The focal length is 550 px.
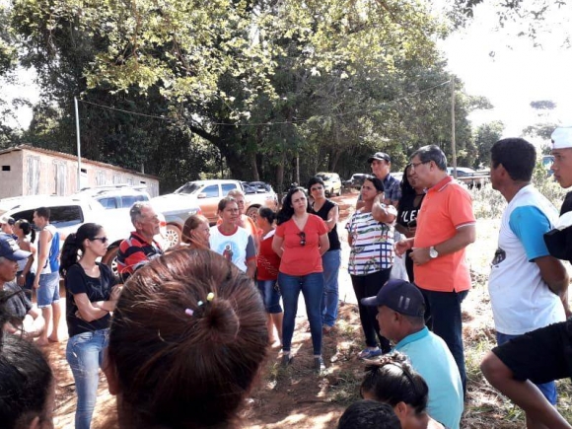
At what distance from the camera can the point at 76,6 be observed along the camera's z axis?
333 inches

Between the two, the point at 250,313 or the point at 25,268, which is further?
the point at 25,268

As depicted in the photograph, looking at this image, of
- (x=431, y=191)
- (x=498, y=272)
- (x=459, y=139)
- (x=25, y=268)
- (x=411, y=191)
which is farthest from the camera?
(x=459, y=139)

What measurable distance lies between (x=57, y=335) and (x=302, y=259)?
12.6 ft

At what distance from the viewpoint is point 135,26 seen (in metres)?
8.19

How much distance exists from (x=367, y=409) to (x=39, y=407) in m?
1.15

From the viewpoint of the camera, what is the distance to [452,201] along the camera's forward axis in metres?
4.21

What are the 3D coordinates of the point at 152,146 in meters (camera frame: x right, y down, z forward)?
(-7.32, -3.73, 29.58)

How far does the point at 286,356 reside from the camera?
5675 millimetres

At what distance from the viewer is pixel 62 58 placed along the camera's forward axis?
2546 cm

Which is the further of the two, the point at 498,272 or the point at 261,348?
the point at 498,272

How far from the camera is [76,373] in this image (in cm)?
381

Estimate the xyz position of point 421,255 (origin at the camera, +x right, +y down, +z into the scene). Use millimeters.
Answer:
(1031, 317, 4229)

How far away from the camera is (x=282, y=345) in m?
5.83

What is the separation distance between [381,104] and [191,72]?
743 inches

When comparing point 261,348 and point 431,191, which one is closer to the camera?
point 261,348

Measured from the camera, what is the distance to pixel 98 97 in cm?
2678

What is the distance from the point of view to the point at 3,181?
21079mm

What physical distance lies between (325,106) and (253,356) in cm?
2629

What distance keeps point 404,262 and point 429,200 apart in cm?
160

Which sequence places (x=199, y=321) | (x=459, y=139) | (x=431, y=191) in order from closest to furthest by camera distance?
(x=199, y=321), (x=431, y=191), (x=459, y=139)

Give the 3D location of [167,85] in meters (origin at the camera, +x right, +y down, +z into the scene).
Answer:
(-2.02, -2.19, 9.18)

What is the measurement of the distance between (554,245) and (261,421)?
9.42 ft
